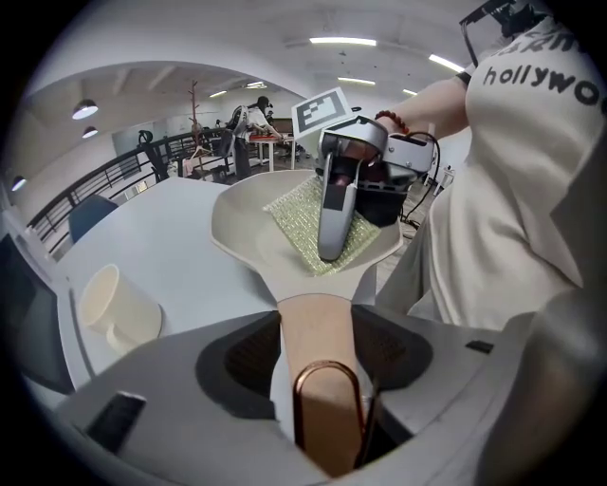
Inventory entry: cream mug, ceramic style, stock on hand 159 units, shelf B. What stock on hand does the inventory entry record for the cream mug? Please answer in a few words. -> 159 units
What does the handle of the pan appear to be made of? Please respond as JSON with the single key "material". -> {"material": "wood"}
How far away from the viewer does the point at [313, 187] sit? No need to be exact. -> 7 in
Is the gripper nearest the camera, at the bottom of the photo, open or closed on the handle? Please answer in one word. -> Closed
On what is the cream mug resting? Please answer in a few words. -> On the white table
